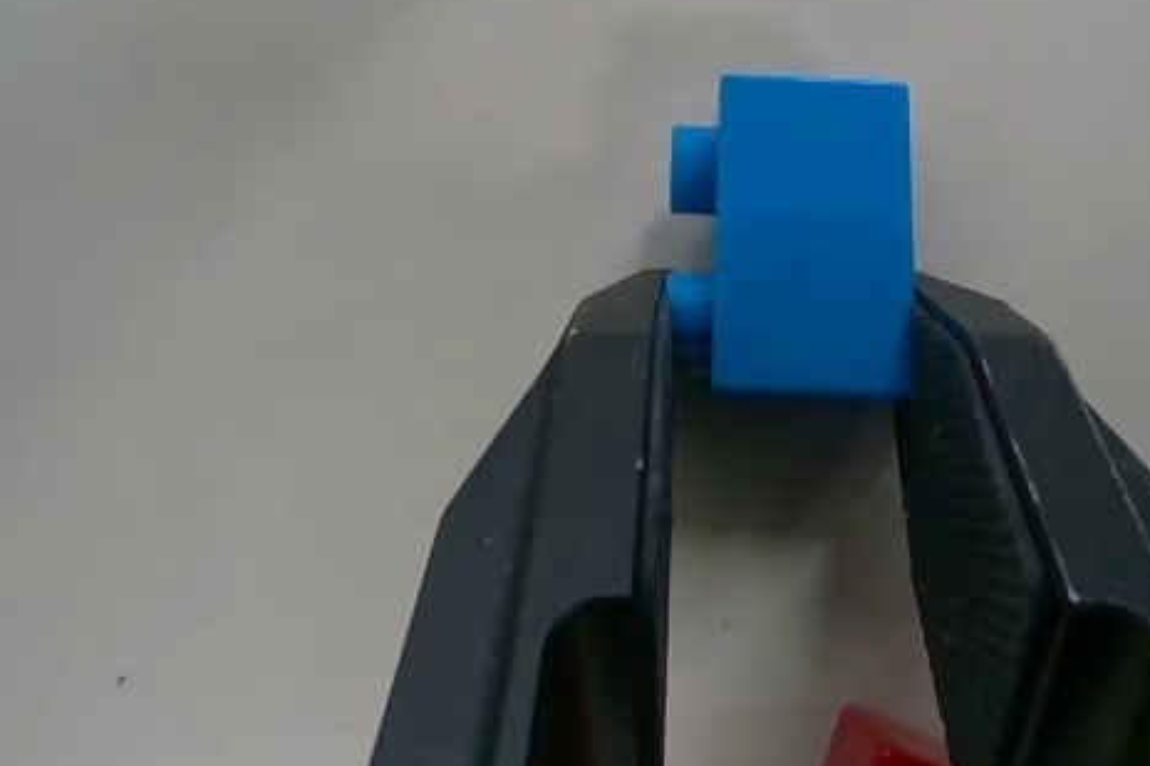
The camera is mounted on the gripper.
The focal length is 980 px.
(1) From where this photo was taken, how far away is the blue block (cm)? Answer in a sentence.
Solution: The scene depth at the blue block is 8.8 cm.
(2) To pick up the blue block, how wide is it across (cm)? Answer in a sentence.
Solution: The estimated width of the blue block is 1.8 cm.
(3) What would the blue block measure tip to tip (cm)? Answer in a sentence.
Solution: From one end to the other, the blue block is roughly 2.9 cm.
